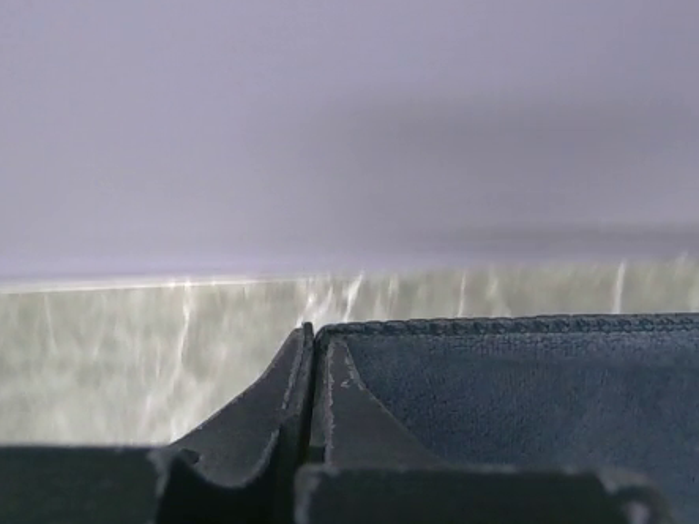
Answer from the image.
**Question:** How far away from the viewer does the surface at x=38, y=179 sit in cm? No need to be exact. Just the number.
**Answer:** 28

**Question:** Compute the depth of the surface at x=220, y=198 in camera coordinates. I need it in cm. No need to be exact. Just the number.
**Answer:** 31

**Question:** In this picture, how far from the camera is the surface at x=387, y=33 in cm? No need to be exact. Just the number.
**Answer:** 22

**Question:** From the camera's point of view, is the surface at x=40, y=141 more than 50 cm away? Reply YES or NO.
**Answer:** NO

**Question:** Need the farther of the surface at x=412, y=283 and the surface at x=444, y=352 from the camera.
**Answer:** surface at x=412, y=283

